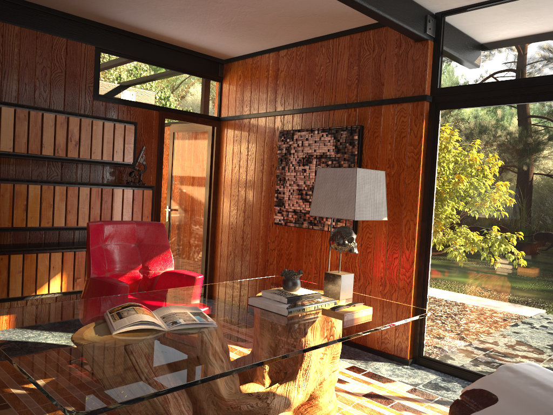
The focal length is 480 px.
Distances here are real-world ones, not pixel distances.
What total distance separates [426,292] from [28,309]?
2603 mm

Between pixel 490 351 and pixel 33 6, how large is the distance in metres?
4.21

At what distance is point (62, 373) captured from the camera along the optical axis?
145cm

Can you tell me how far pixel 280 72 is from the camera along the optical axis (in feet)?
14.8

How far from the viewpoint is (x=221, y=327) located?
2.02 meters

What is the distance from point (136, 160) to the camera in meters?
4.25

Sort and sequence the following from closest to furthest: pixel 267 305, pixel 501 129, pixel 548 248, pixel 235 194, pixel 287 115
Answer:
pixel 267 305 < pixel 548 248 < pixel 501 129 < pixel 287 115 < pixel 235 194

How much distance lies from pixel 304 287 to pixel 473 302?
122 centimetres

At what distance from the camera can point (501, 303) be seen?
3.14 meters

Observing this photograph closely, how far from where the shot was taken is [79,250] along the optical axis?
3.85m

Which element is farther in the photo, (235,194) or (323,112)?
(235,194)

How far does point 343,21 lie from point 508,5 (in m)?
1.18

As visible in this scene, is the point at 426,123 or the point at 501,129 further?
the point at 426,123

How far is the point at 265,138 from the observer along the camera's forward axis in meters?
4.64

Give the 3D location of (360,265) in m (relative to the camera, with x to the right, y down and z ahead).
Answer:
(0.67, 0.46, 3.83)

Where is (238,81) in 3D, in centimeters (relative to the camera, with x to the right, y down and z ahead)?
(-39, -129, 493)

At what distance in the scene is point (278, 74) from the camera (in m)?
4.52

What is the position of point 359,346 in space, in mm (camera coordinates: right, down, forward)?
(659, 1106, 3808)

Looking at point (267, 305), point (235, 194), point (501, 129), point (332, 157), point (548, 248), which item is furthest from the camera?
point (235, 194)

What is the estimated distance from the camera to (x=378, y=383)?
3.13 meters

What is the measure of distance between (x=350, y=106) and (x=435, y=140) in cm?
78

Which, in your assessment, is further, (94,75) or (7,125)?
(94,75)

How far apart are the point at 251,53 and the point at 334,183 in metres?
2.64
